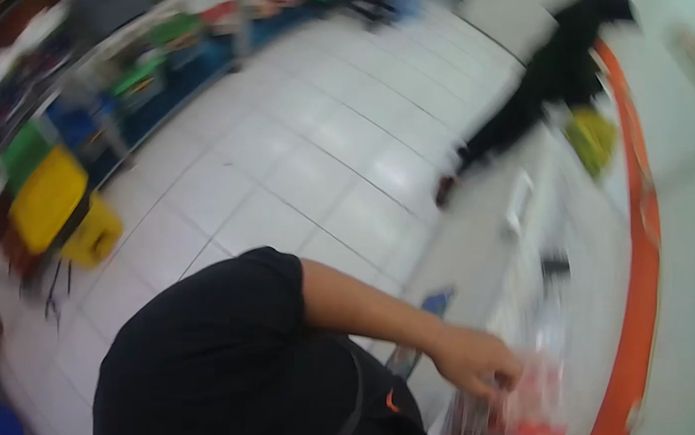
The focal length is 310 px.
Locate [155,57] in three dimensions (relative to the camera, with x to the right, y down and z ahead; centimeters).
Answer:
(-98.3, -86.7, 121.8)

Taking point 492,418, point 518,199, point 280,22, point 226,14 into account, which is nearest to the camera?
point 492,418

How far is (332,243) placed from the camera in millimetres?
1459

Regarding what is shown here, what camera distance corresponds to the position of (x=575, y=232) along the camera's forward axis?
2.778ft

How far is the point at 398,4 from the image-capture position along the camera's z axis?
2.26 m

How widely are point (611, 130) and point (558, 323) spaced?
2.955ft

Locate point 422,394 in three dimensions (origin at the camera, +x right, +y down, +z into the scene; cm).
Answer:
(20.4, 45.9, 69.2)

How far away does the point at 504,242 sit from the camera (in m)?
0.84

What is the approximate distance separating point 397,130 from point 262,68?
3.170 ft

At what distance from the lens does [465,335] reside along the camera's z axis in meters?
0.31

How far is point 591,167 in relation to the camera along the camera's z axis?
3.084 ft

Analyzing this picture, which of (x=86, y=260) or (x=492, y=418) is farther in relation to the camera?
(x=86, y=260)

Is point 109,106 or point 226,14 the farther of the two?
point 226,14

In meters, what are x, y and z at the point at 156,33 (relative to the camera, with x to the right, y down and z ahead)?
(-0.955, -0.975, 1.142)

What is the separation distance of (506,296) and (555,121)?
880 mm

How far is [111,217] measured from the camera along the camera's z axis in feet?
3.94

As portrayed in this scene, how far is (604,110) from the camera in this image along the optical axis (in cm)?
97.4

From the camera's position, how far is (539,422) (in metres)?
0.37

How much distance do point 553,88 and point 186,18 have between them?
199.6cm

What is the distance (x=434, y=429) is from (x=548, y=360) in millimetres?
336

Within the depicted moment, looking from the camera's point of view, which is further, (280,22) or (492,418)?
(280,22)

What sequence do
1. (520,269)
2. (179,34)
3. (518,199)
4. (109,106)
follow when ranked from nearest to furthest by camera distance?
(520,269) < (518,199) < (109,106) < (179,34)

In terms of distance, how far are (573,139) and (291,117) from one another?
58.69 inches
